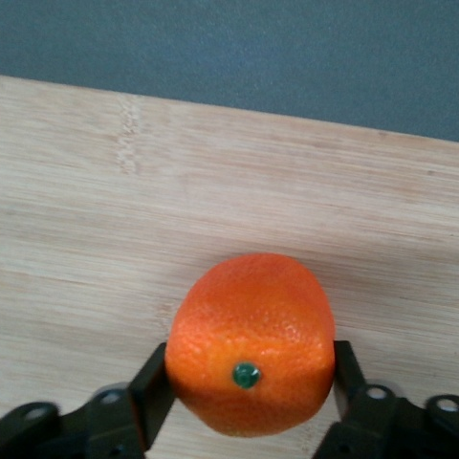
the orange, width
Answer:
About 6 cm
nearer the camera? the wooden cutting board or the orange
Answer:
The orange
